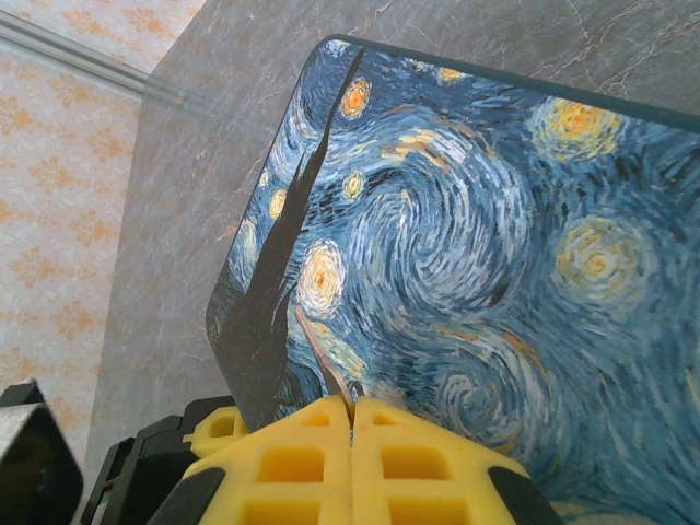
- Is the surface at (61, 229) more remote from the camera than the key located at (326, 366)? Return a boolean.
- True
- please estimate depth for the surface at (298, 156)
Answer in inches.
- 5.4 inches.
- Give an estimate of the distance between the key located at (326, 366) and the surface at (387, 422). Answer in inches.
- 1.5 inches.
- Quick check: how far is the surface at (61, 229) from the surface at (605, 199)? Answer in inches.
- 29.6 inches.
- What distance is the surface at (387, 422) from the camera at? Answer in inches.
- 3.2 inches.
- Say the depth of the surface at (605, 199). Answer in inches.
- 2.9 inches.
